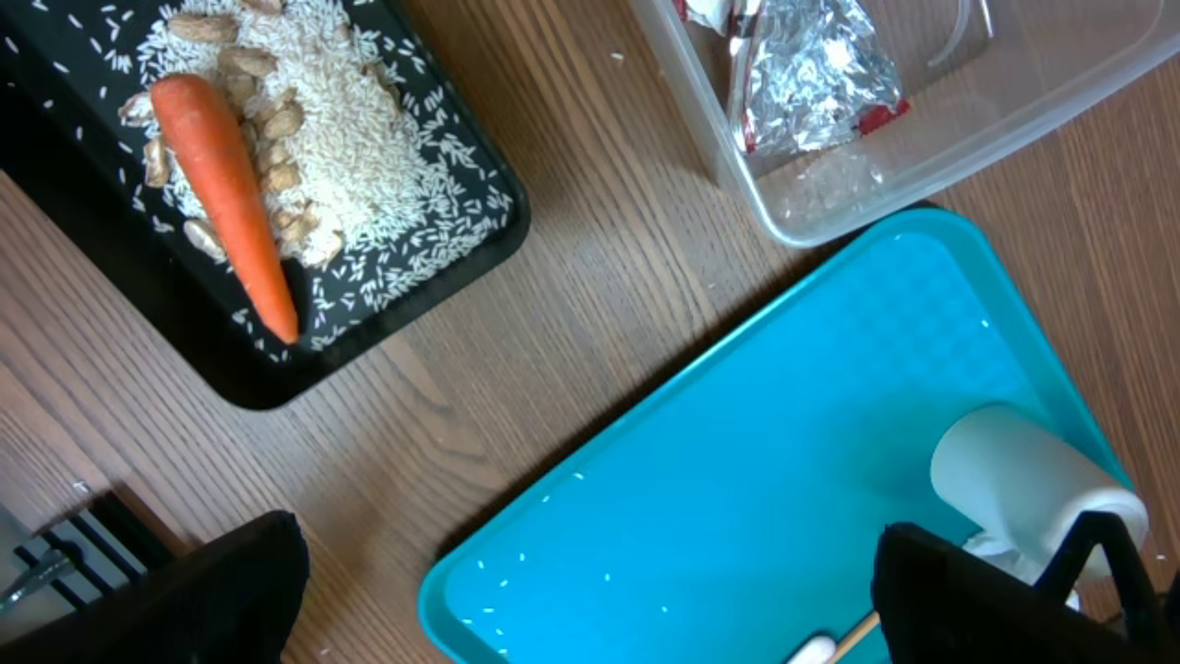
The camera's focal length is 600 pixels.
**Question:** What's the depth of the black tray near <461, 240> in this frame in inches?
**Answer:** 12.7

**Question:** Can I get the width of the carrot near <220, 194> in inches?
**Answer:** 1.0

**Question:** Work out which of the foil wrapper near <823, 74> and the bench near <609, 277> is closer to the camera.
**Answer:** foil wrapper

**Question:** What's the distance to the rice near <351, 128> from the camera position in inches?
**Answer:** 11.6

